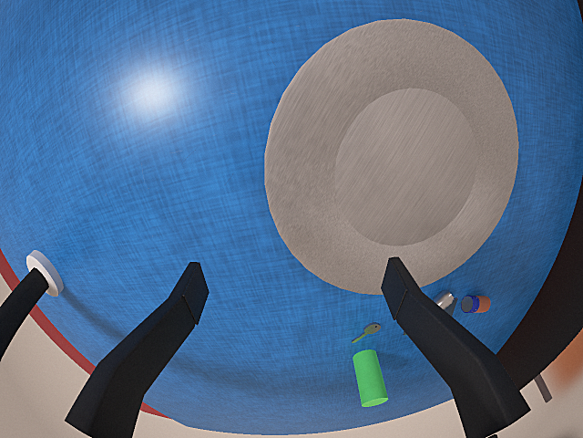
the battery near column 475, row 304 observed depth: 24.6 centimetres
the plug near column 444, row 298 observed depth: 24.1 centimetres
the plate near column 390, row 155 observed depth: 17.3 centimetres
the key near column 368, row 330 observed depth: 28.1 centimetres
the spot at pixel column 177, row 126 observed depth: 16.3 centimetres
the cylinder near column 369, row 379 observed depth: 26.9 centimetres
